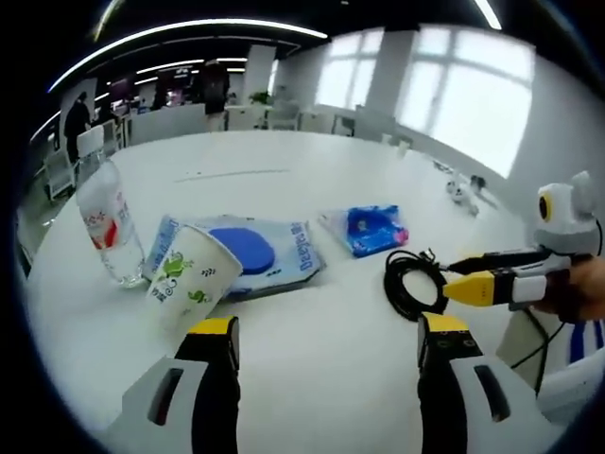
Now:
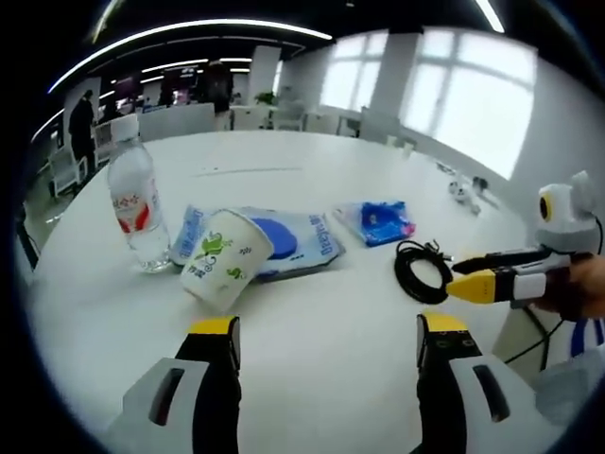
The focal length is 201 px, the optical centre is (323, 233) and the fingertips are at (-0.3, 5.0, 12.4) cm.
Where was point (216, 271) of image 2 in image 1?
[177, 294]
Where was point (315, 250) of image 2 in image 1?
[294, 264]
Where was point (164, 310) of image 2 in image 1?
[141, 326]
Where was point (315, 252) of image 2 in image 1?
[293, 266]
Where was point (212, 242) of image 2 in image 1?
[173, 263]
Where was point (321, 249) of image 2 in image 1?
[301, 263]
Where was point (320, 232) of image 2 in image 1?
[301, 243]
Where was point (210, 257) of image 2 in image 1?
[170, 280]
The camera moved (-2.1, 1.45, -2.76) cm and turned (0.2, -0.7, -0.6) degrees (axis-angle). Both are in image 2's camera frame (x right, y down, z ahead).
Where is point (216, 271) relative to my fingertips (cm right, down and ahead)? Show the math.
Same point in image 1: (177, 294)
Lens distortion: too large to triangulate
Depth ≈ 14.5 cm
Right of the camera ≈ -8.7 cm
Down from the camera ≈ 3.1 cm
From the fingertips = (right, down, depth) - fingertips = (-8.7, 3.1, 14.5) - (-0.3, 5.0, 12.4) = (-8.4, -1.9, 2.1) cm
Between the fingers? no
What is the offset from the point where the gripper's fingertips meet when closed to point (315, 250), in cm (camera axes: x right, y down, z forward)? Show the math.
Same point in image 1: (294, 264)
Lens distortion: small
Corrected for the turn = (294, 264) rotated by (-0.2, 0.7, 0.6) degrees = (296, 264)
Disparity in x = 296 - 315 = -19 px
Pixels from centre = 296 - 323 = -27 px
Depth = (focal length × move right - pixels from centre × move ahead) / disparity = (201 × (-2.1) - (-27) × (-2.76)) / (-19) = (-422.1 - 74.52) / (-19) = -496.62 / (-19) = 26.1 cm
Right of the camera = (x - centre x) × depth / focal length = (315 - 323) × 26.1 / 201 = -1.0 cm
Down from the camera = (y - centre y) × depth / focal length = (250 - 233) × 26.1 / 201 = 2.2 cm
From the fingertips = (right, down, depth) - fingertips = (-1.0, 2.2, 26.1) - (-0.3, 5.0, 12.4) = (-0.7, -2.8, 13.7) cm
Between the fingers? no
